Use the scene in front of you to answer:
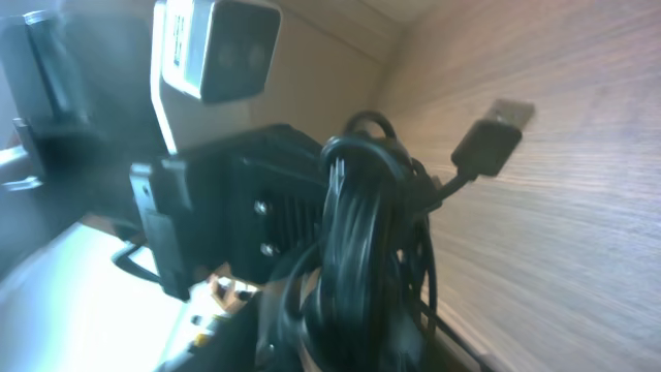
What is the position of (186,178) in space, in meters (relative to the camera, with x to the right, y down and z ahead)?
(-0.054, -0.003, 0.128)

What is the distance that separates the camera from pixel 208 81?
133 millimetres

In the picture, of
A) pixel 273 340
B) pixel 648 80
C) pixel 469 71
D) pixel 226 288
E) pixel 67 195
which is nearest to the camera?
pixel 273 340

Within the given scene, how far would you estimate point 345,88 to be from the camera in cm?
85.6

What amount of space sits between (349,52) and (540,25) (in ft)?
1.72

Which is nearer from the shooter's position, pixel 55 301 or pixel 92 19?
pixel 92 19

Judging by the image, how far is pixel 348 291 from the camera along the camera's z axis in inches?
3.17

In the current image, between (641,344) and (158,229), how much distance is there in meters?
0.27

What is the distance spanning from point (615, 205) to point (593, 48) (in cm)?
16.1

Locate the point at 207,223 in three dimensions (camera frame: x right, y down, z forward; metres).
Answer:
(-0.052, 0.017, 0.144)

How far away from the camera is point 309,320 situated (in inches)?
3.18

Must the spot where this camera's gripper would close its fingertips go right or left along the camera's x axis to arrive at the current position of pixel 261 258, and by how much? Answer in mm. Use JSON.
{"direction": "left", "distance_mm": 30}

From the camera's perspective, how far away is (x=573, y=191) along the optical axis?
0.27m

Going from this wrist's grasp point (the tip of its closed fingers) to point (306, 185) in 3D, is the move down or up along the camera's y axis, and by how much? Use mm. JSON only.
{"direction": "up", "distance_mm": 35}

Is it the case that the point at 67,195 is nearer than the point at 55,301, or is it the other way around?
the point at 67,195

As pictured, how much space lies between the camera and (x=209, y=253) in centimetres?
15.1

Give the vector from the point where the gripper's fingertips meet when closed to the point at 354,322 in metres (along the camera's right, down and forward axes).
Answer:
(0.007, -0.003, -0.016)

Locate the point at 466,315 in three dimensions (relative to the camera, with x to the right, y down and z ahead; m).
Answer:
(0.134, 0.125, 0.320)

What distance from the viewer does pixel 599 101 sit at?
27.8 cm

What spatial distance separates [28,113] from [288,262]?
0.17 metres

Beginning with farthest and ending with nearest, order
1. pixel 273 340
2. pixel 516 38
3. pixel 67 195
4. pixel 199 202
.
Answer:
pixel 516 38, pixel 67 195, pixel 199 202, pixel 273 340

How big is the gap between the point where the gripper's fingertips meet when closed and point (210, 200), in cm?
7.3

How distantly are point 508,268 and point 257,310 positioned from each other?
0.28 meters

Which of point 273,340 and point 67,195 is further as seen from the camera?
point 67,195

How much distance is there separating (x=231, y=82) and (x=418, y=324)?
12.0 cm

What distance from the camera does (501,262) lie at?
12.02 inches

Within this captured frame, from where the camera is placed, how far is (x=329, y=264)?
0.08 metres
